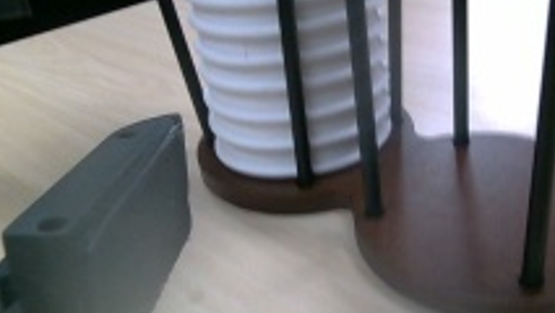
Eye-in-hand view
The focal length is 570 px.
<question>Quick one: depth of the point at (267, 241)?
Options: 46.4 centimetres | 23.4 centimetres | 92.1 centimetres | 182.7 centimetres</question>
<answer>23.4 centimetres</answer>
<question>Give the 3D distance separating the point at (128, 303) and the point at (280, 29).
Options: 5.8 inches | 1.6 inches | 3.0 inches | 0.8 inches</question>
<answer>5.8 inches</answer>
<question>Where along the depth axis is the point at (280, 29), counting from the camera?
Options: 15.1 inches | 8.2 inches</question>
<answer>8.2 inches</answer>
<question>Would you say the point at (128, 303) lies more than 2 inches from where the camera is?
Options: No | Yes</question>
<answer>Yes</answer>
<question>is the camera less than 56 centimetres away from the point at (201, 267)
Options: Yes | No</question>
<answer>Yes</answer>
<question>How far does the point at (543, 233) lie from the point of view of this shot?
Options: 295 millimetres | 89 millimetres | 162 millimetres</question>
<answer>162 millimetres</answer>
